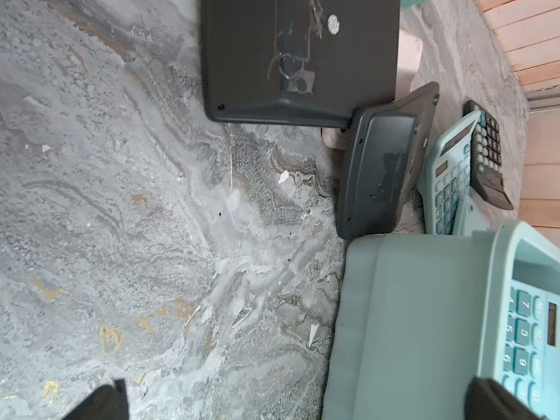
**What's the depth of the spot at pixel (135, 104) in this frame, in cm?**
I'd say 20.7 cm.

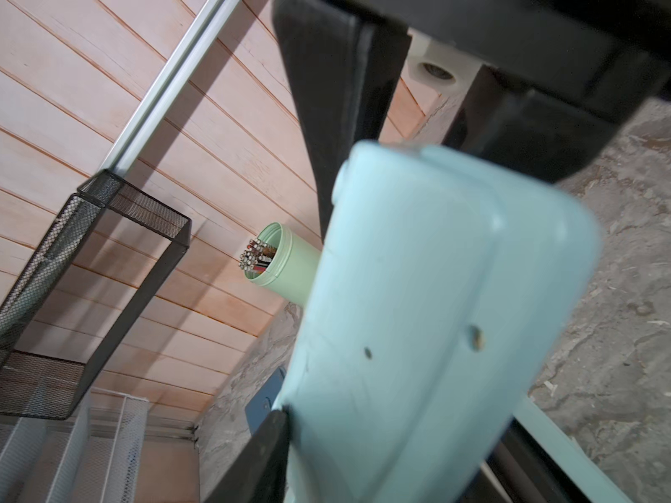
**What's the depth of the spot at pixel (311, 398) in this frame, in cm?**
I'd say 7.8 cm.

